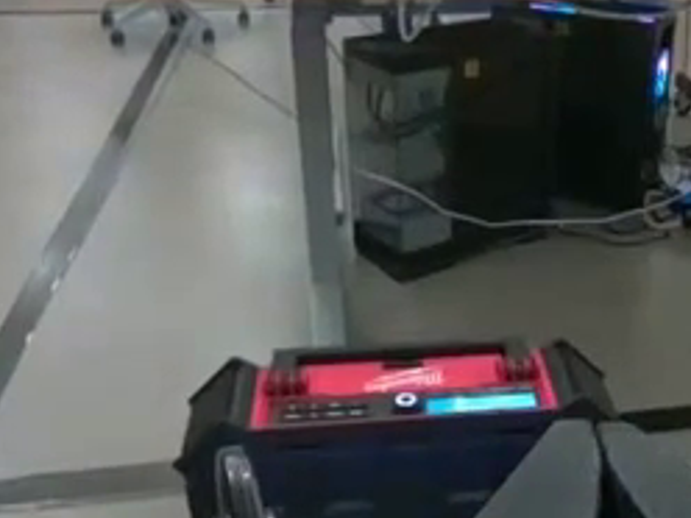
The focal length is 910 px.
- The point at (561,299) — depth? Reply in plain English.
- It's roughly 6.7 feet from the lens.
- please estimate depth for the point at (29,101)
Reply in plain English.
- It's about 11.2 feet away.
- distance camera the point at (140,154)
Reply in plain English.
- 9.6 feet or so.
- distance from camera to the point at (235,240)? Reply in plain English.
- Somewhere near 7.7 feet.
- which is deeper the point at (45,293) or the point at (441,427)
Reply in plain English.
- I'd go with the point at (45,293).
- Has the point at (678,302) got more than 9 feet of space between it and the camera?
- no
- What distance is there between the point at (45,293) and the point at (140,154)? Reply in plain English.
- Around 2.7 feet, point to point.
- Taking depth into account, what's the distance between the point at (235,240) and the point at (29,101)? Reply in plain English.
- Close to 4.7 feet.
